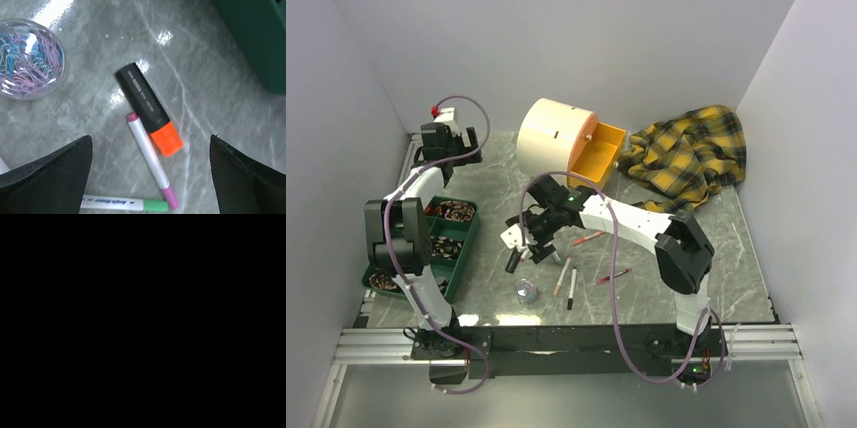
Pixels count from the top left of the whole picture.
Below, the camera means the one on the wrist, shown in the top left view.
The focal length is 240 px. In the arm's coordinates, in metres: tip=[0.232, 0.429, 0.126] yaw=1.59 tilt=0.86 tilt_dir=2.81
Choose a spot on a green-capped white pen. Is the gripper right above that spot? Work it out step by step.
Green-capped white pen: at (117, 202)
Where the gripper would land: (115, 121)
Offset right in the picture ≈ -0.001 m
Offset up in the picture ≈ -0.086 m
Picture right, in the arm's axes = (cos(yaw), sin(yaw)) = (cos(1.59), sin(1.59)) = (-0.019, 1.000)
Picture up, in the arm's axes = (-sin(yaw), cos(yaw)) = (-1.000, -0.019)
Move = offset right × picture right + offset up × picture up = -0.001 × (-0.019, 1.000) + (-0.086) × (-1.000, -0.019) = (0.086, 0.001) m
Goal = tip + move = (0.232, 0.429) + (0.086, 0.001) = (0.318, 0.430) m
Distance to move = √(0.086² + 0.001²) = 0.086 m
Lined up (within 0.02 m)? 0.086 ≥ 0.02, so no
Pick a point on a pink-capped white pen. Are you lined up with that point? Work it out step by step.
Pink-capped white pen: at (152, 160)
Where the gripper would land: (115, 121)
Offset right in the picture ≈ 0.038 m
Offset up in the picture ≈ -0.043 m
Picture right, in the arm's axes = (cos(yaw), sin(yaw)) = (cos(1.59), sin(1.59)) = (-0.019, 1.000)
Picture up, in the arm's axes = (-sin(yaw), cos(yaw)) = (-1.000, -0.019)
Move = offset right × picture right + offset up × picture up = 0.038 × (-0.019, 1.000) + (-0.043) × (-1.000, -0.019) = (0.042, 0.039) m
Goal = tip + move = (0.232, 0.429) + (0.042, 0.039) = (0.274, 0.468) m
Distance to move = √(0.042² + 0.039²) = 0.057 m
Lined up (within 0.02 m)? 0.057 ≥ 0.02, so no
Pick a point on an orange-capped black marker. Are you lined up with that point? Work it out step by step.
Orange-capped black marker: at (148, 108)
Where the gripper would land: (115, 121)
Offset right in the picture ≈ 0.032 m
Offset up in the picture ≈ 0.014 m
Picture right, in the arm's axes = (cos(yaw), sin(yaw)) = (cos(1.59), sin(1.59)) = (-0.019, 1.000)
Picture up, in the arm's axes = (-sin(yaw), cos(yaw)) = (-1.000, -0.019)
Move = offset right × picture right + offset up × picture up = 0.032 × (-0.019, 1.000) + 0.014 × (-1.000, -0.019) = (-0.015, 0.032) m
Goal = tip + move = (0.232, 0.429) + (-0.015, 0.032) = (0.217, 0.461) m
Distance to move = √((-0.015)² + 0.032²) = 0.035 m
Lined up (within 0.02 m)? 0.035 ≥ 0.02, so no
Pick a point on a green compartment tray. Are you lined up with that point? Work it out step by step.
Green compartment tray: at (275, 35)
Where the gripper would land: (115, 121)
Offset right in the picture ≈ 0.143 m
Offset up in the picture ≈ 0.085 m
Picture right, in the arm's axes = (cos(yaw), sin(yaw)) = (cos(1.59), sin(1.59)) = (-0.019, 1.000)
Picture up, in the arm's axes = (-sin(yaw), cos(yaw)) = (-1.000, -0.019)
Move = offset right × picture right + offset up × picture up = 0.143 × (-0.019, 1.000) + 0.085 × (-1.000, -0.019) = (-0.088, 0.141) m
Goal = tip + move = (0.232, 0.429) + (-0.088, 0.141) = (0.144, 0.570) m
Distance to move = √((-0.088)² + 0.141²) = 0.166 m
Lined up (within 0.02 m)? 0.166 ≥ 0.02, so no
